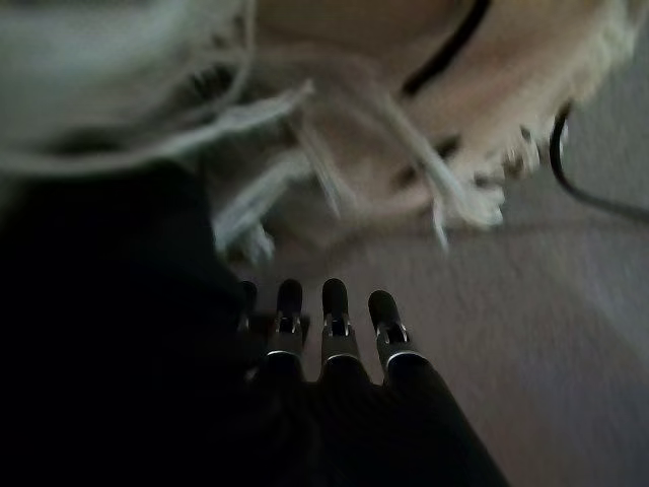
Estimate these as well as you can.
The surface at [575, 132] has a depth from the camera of 0.270m.
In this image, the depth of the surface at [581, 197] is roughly 0.284m.
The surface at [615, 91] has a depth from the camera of 0.256m.
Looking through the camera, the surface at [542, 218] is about 0.298m away.
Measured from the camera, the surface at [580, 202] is 0.286m away.
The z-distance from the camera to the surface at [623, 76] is 0.253m.
